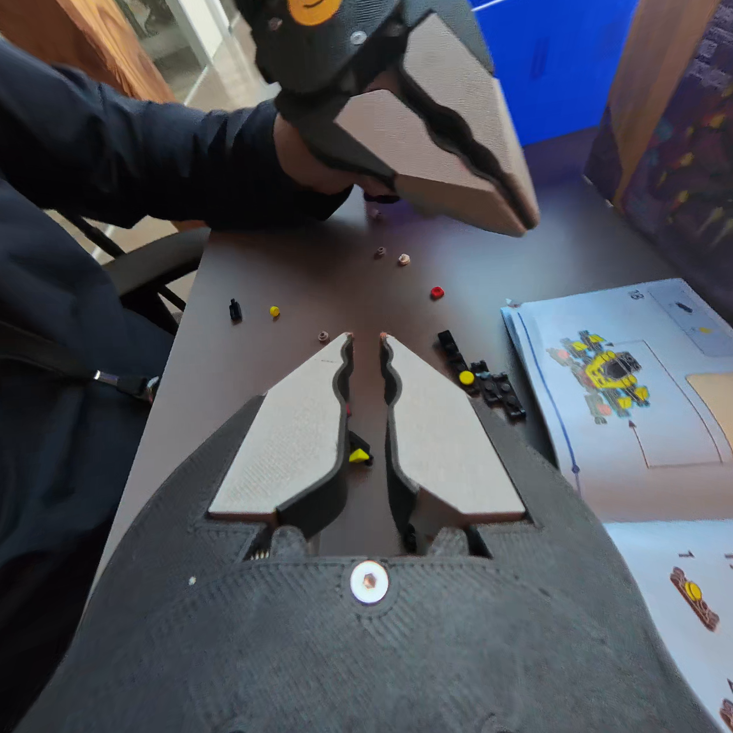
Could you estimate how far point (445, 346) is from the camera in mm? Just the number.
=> 202
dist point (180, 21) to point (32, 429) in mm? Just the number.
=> 5099
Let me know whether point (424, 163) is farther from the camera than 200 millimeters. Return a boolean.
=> false
